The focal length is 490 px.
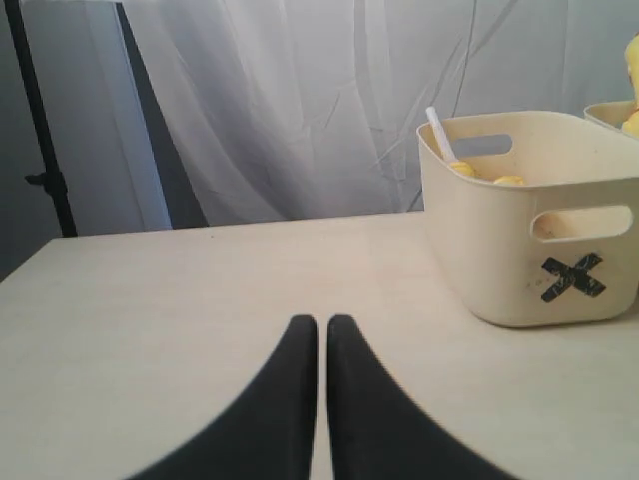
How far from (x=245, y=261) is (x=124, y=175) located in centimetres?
59.0

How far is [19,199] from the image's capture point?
115.2 centimetres

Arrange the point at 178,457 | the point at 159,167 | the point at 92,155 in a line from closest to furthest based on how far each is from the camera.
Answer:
1. the point at 178,457
2. the point at 159,167
3. the point at 92,155

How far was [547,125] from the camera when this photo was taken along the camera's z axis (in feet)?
1.915

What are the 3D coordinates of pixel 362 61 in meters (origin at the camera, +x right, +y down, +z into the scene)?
(0.070, -0.242, 0.768)

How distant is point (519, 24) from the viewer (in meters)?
0.724

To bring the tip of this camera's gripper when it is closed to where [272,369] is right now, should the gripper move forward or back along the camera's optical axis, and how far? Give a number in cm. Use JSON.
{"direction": "back", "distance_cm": 3.1}

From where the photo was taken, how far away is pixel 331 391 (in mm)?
95

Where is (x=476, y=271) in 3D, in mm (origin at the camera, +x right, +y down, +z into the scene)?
(140, 48, 435)

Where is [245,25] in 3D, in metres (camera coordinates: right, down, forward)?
(-0.114, -0.299, 0.773)

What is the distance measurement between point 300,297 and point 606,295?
0.284m

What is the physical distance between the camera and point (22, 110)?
3.460 feet

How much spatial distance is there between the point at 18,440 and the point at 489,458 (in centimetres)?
34.6

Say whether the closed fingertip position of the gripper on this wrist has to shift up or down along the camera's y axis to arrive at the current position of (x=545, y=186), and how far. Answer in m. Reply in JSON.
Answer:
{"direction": "up", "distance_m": 0.055}

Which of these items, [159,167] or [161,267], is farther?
[159,167]

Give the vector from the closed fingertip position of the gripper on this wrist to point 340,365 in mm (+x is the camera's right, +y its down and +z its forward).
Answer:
(3, -5, -29)

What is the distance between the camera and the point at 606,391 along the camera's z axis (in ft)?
1.209

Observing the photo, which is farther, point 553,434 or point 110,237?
point 110,237

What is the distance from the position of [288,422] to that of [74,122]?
1.102 m

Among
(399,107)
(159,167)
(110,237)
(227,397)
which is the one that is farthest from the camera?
(159,167)

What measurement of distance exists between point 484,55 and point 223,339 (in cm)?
56.9

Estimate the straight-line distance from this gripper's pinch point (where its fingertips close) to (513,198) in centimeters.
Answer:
30.4

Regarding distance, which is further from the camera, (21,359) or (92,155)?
(92,155)

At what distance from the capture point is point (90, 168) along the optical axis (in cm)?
107.5

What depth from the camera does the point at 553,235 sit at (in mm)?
597

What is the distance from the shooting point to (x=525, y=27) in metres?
0.726

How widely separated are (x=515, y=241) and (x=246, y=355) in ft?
0.827
